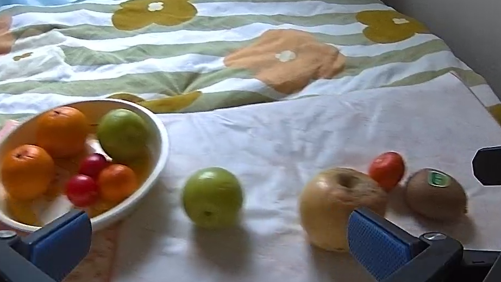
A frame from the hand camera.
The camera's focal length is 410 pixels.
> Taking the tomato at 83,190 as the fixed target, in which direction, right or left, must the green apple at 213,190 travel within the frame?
left
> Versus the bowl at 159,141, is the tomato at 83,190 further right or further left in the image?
left
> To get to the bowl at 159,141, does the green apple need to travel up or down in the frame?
up
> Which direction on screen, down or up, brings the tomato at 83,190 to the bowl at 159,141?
up
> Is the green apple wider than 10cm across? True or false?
False
